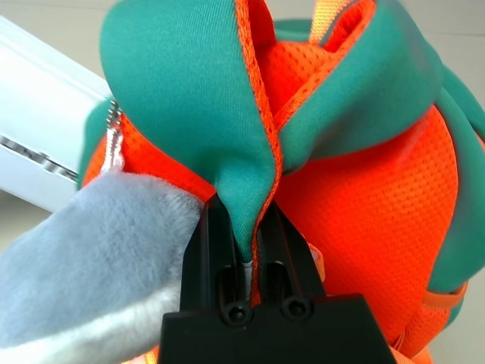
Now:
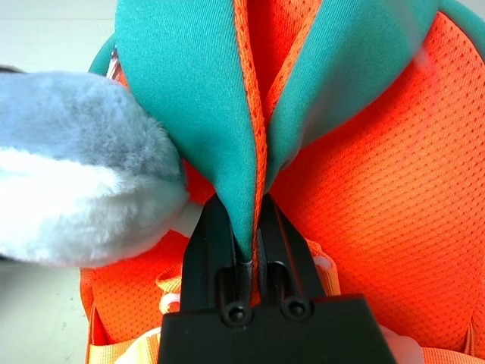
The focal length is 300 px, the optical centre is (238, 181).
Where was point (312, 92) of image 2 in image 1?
moved
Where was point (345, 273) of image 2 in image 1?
hidden
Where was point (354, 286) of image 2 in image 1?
hidden
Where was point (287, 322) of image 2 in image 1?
on the gripper
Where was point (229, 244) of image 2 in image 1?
on the gripper
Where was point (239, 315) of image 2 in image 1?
on the gripper
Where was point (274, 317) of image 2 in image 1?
on the gripper
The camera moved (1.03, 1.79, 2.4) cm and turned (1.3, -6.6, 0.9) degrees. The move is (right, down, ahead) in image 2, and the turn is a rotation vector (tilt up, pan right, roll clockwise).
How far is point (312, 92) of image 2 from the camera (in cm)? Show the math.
Match in image 1: it moved, so can't triangulate
Estimated depth ~ 8.8 cm
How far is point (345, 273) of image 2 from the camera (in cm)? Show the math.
Match in image 1: hidden, so can't triangulate
Estimated depth ~ 14.2 cm
